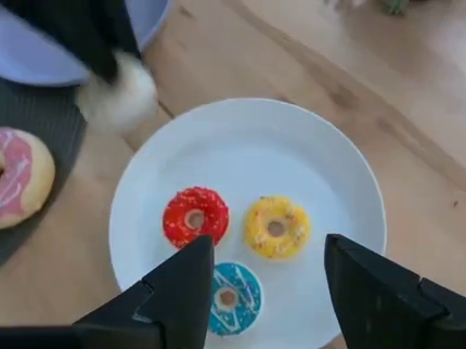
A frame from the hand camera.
The way the teal donut seen at x=228, y=297 must go, vertically in the frame, to land at the white plate seen at x=153, y=185 is up.
To sit at the horizontal centre of the frame, the white plate seen at x=153, y=185 should move right.
Horizontal move in the image needed to bring the yellow donut seen at x=275, y=227 to the white plate seen at x=153, y=185: left.
Left/right direction to push the white plate seen at x=153, y=185 to the teal donut seen at x=228, y=297: right.
To get the teal donut seen at x=228, y=297 to the position of the red donut seen at x=195, y=215, move it in camera terms 0.02 m left, 0.05 m up and 0.02 m forward.
Along the image's vertical axis, the yellow donut seen at x=275, y=227 is displaced from the teal donut seen at x=228, y=297 in this direction: up.
